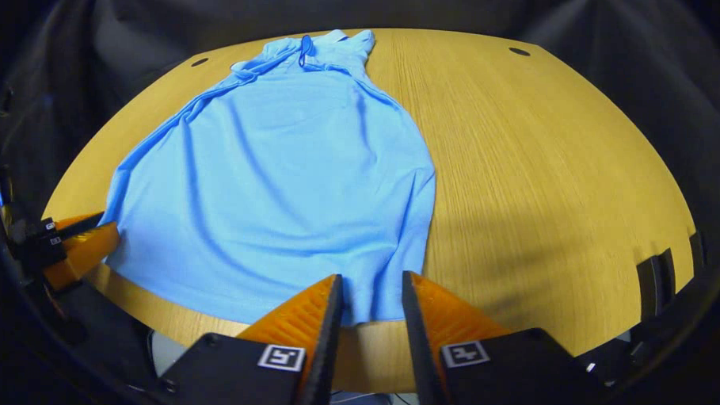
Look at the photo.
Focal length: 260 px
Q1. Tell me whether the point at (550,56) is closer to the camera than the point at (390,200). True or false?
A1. false

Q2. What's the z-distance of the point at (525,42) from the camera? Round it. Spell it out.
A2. fifty centimetres

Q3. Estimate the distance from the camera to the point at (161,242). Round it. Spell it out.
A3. eighteen centimetres

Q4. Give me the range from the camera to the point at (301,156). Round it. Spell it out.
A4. twenty-three centimetres

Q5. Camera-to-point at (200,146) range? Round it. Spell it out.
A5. twenty-five centimetres

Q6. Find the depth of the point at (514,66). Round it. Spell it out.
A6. thirty-five centimetres

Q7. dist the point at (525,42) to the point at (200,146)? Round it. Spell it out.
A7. eighty-eight centimetres

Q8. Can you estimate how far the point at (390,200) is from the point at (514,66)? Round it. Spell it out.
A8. forty-three centimetres

